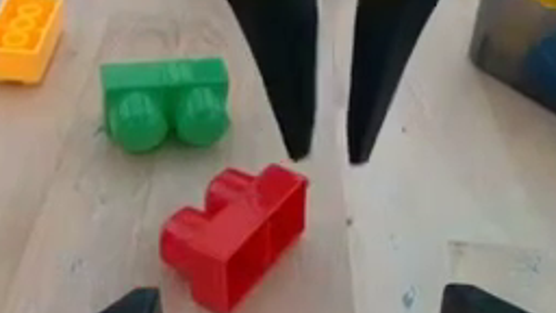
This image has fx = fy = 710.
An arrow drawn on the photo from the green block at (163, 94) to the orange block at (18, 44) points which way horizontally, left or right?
left
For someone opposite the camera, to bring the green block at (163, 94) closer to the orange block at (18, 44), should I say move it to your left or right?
right
